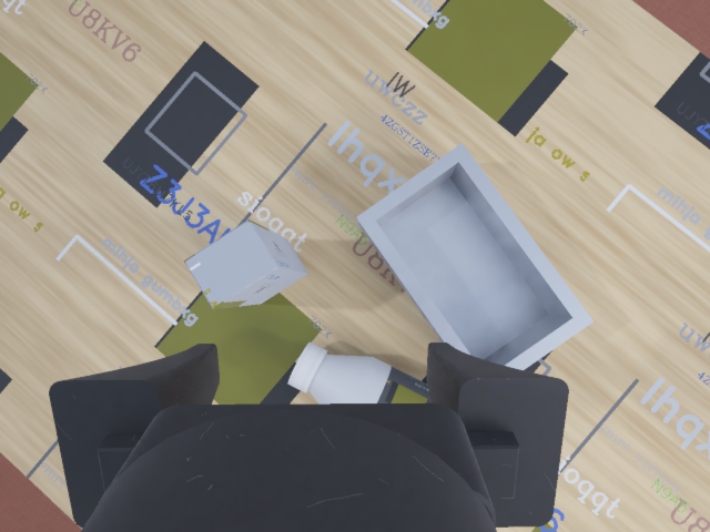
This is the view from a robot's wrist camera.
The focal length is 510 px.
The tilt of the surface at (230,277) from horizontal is 0°.
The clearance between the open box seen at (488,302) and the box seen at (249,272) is 4.8 cm.
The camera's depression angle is 86°.
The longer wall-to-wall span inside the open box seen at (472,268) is 11.3 cm.
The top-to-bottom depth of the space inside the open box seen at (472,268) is 4.3 cm.
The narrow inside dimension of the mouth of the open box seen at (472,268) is 6.1 cm.
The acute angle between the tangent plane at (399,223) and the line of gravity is 89°.
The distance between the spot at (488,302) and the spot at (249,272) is 16.8 cm.
